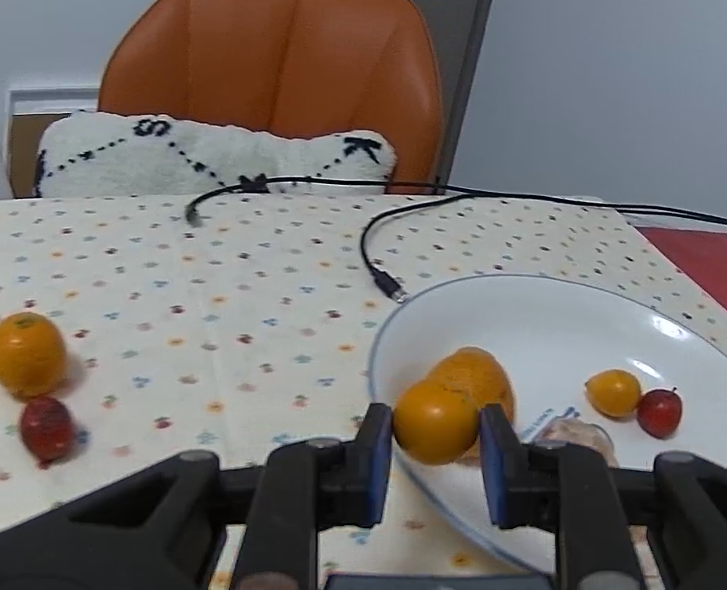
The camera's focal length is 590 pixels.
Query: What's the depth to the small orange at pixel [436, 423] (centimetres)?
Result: It's about 14.2 cm away.
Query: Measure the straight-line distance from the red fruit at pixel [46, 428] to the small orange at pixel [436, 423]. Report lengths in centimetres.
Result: About 15.7 cm apart.
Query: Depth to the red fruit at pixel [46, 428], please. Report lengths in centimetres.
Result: Depth: 20.1 cm.
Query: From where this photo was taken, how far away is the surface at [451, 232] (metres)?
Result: It's roughly 0.444 m from the lens.
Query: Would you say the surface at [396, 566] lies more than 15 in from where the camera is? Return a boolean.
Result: false
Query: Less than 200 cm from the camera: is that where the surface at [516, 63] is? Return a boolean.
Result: true
